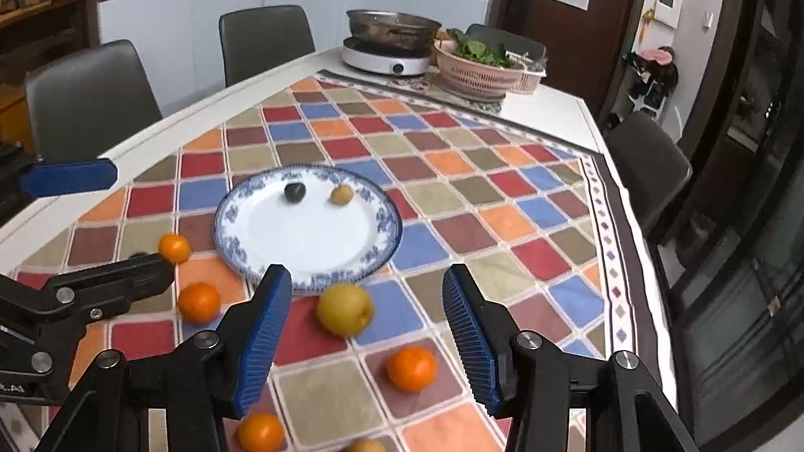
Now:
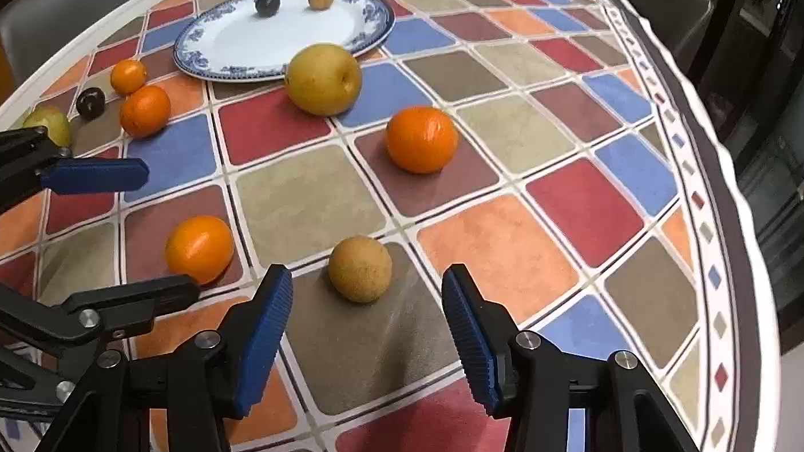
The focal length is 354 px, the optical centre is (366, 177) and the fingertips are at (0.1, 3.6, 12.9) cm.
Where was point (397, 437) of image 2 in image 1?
out of view
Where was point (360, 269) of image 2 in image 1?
out of view
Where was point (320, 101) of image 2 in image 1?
[342, 328]
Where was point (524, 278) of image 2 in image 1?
out of view
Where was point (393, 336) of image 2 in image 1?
out of view
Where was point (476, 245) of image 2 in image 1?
[439, 438]
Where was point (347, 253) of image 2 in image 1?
[358, 448]
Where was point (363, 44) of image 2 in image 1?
[375, 263]
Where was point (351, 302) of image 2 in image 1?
out of view
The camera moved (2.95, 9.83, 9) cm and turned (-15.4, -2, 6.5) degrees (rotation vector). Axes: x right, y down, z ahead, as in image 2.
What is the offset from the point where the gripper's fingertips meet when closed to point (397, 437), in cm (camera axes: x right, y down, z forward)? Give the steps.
In image 1: out of view, so can't triangulate
Estimated depth ≈ 11.2 cm
Right of the camera ≈ 1.2 cm
Down from the camera ≈ 10.3 cm
Offset = (right, down, depth) − fingertips = (1.2, 10.3, 11.2) − (0.1, 3.6, 12.9) = (1.1, 6.7, -1.7) cm
Between the fingers? no
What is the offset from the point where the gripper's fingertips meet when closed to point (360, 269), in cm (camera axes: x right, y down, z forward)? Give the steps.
In image 1: out of view, so can't triangulate
Estimated depth ≈ 14.1 cm
Right of the camera = (x − centre x) × depth / focal length = (360 − 366) × 14.1 / 354 = -0.2 cm
Down from the camera = (y − centre y) × depth / focal length = (269 − 177) × 14.1 / 354 = 3.7 cm
Offset = (right, down, depth) − fingertips = (-0.2, 3.7, 14.1) − (0.1, 3.6, 12.9) = (-0.3, 0.1, 1.2) cm
Between the fingers? maybe
